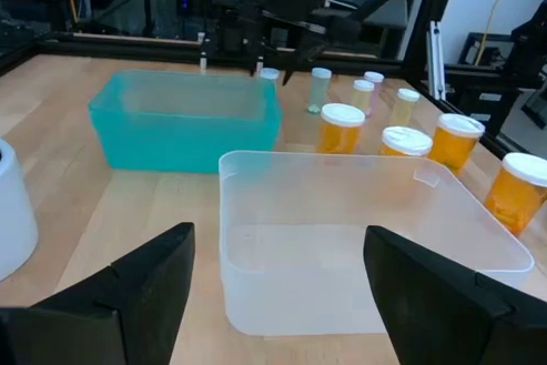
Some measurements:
the white cap near 345,115 distance along gripper axis: 11.1 inches.
lateral correction for the white cap near 345,115: Right by 3.6 inches.
lateral correction for the teal bin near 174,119: Left by 3.2 inches.
the white lid near 535,170 range from camera: 12.2 inches.
TCP to the teal bin along tool axis: 9.7 inches.
L/R offset from the fingertips to the white lid near 535,170: Right by 9.5 inches.
